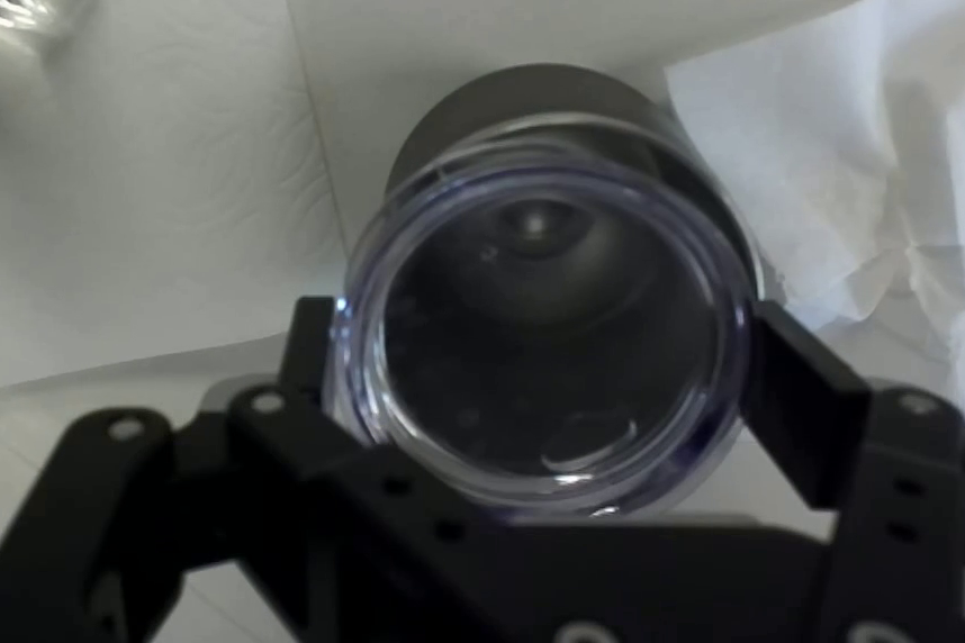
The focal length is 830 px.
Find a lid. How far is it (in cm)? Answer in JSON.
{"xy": [543, 337], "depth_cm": 18.3}
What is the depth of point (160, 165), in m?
0.29
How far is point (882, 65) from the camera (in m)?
0.24
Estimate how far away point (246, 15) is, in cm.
27.1
